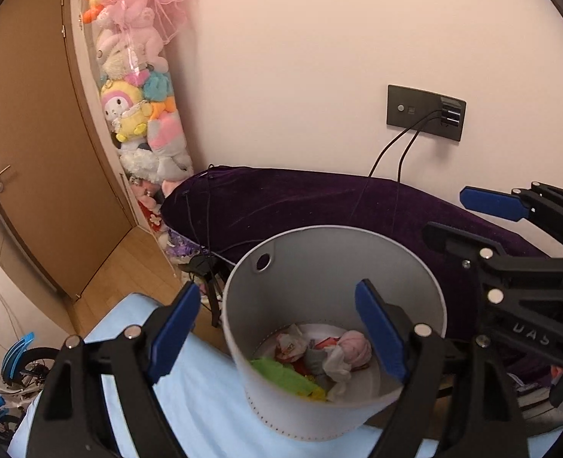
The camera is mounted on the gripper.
The grey round bin at (x=314, y=279) is how far from the camera?
[1] 0.621 metres
[2] 0.342 metres
[2] 0.342 metres
How far away does the spot at pixel (x=263, y=168) sit from the point where this was shot?
[1] 0.905 metres
[2] 0.641 metres
[2] 0.641 metres
Need depth of the pink ball at (x=354, y=350) from the camera.
[1] 0.348 metres
[2] 2.415 metres
[3] 1.266 metres
[4] 0.664 metres
[1] 0.348 metres
Please determine how far apart the yellow scrap at (x=316, y=394) and the grey round bin at (x=314, y=279) are.
[1] 0.098 metres
[2] 0.045 metres
[3] 0.213 metres
[3] 0.213 metres
